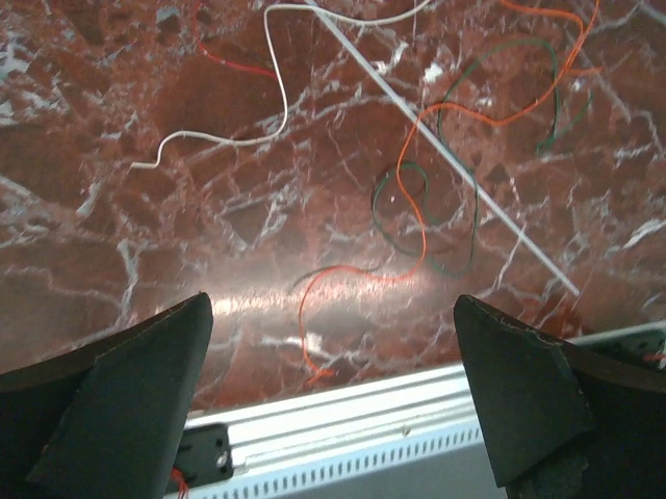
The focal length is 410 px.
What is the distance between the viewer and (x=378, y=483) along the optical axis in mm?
506

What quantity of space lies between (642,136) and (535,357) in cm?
51.9

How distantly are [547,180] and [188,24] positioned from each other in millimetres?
389

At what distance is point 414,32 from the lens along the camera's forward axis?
0.365m

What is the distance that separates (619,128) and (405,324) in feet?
1.087

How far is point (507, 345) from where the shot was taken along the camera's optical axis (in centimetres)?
10.4

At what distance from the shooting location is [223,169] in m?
0.353

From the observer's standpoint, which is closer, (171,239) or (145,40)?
(145,40)

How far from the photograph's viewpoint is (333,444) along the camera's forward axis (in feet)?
1.541

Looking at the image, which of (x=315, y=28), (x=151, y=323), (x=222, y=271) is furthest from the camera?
(x=222, y=271)

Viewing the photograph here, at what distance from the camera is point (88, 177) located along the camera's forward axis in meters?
0.325

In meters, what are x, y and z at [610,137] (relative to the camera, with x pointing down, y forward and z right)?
(-0.129, 0.458, 0.314)

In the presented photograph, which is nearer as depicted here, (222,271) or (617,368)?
(617,368)

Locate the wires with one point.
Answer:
(424, 241)

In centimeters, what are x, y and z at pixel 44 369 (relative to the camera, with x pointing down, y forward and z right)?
(2.3, 8.0, -5.7)

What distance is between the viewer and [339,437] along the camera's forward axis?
469mm

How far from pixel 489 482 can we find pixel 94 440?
62.6 cm

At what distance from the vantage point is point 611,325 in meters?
0.549
